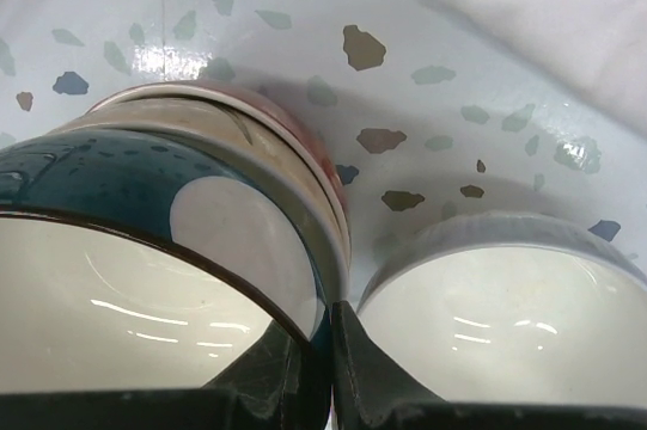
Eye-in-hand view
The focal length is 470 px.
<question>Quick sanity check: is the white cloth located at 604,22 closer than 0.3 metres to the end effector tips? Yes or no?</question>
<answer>Yes.</answer>
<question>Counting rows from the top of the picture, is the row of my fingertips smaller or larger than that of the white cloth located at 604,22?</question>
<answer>Larger.</answer>
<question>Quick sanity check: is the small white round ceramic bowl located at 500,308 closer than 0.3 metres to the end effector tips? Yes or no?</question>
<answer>Yes.</answer>
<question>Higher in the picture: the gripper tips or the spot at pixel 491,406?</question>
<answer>The gripper tips.</answer>
